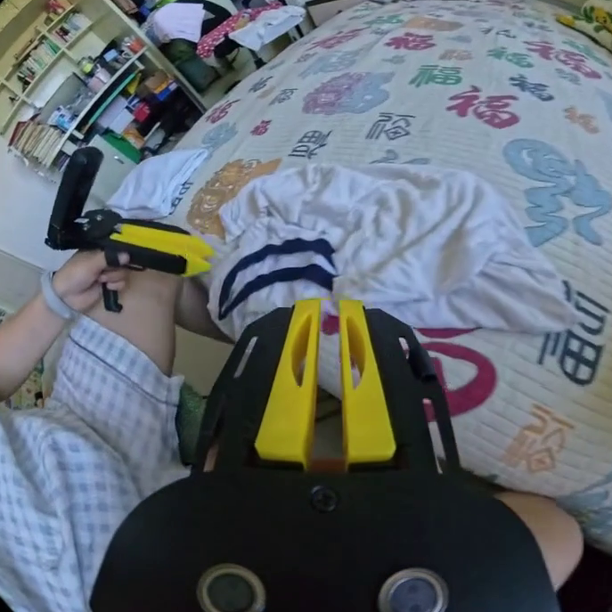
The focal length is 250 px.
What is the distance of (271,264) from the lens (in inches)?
11.36

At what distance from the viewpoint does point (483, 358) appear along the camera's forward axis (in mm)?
169

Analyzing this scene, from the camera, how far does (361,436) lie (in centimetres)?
6.1

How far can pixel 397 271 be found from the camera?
22.1 centimetres

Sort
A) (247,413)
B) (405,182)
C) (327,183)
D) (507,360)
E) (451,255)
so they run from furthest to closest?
(327,183) > (405,182) > (451,255) > (507,360) > (247,413)

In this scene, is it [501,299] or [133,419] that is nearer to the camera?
[501,299]

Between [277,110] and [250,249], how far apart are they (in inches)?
13.04

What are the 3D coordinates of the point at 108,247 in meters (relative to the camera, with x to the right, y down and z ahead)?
(-0.202, -0.059, 0.208)

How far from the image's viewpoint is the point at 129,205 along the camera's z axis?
46.8 centimetres

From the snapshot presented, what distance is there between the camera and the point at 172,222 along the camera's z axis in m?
0.421

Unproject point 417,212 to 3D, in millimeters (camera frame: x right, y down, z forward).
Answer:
(112, -96, 229)

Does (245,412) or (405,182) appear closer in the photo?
(245,412)

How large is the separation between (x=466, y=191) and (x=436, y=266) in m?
0.094

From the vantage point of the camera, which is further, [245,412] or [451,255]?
[451,255]

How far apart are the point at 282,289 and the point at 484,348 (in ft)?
0.670

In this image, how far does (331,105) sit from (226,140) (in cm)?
23.9

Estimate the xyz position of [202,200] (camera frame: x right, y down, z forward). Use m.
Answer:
(-0.183, -0.182, 0.400)

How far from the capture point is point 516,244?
0.577ft

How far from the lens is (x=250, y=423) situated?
0.067m

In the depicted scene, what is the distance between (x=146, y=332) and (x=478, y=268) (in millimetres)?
405

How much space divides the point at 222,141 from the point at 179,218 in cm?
20.9

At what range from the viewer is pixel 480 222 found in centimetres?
19.7

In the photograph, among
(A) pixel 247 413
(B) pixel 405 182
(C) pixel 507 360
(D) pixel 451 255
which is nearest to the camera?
(A) pixel 247 413
